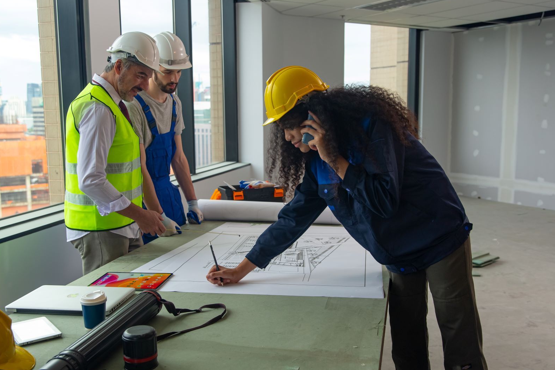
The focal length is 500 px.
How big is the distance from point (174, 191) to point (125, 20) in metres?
1.81

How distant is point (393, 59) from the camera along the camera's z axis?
9.21 metres

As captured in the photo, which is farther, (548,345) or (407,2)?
(407,2)

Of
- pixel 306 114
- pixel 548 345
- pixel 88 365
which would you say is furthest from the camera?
pixel 548 345

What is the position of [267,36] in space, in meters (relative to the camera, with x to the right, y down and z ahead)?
(-0.12, -1.79, 6.07)

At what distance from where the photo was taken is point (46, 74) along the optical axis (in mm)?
3088

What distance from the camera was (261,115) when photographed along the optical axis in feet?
20.0

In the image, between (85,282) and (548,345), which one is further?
(548,345)

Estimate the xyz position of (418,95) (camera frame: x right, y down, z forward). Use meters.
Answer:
(2.27, -1.45, 8.16)

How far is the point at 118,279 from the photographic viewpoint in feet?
5.43

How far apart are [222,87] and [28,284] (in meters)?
4.02

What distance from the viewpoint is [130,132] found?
6.98ft

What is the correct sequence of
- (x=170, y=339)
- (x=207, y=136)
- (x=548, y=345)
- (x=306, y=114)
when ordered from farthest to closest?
(x=207, y=136) → (x=548, y=345) → (x=306, y=114) → (x=170, y=339)

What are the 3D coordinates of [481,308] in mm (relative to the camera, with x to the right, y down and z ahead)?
(1402, 847, 3453)

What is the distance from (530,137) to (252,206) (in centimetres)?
599

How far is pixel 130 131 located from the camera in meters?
2.13

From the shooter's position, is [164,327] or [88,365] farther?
[164,327]

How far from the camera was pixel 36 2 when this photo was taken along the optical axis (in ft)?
9.78

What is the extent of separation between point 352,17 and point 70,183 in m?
5.66

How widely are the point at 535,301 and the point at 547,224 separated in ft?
9.62

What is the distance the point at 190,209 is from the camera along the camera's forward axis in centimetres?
275

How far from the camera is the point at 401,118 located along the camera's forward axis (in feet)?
5.09

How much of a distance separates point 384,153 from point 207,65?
14.9ft
